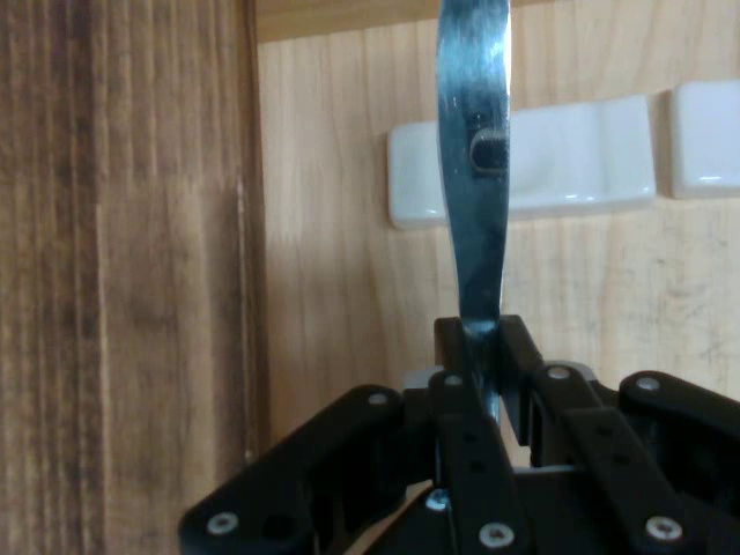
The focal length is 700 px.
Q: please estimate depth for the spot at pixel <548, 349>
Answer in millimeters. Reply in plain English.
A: Roughly 295 mm.
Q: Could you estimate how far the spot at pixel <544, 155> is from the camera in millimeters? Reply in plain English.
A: The camera is 280 mm from the spot at pixel <544, 155>.
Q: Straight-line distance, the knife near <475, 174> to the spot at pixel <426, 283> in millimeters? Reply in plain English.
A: It comes to 136 mm.
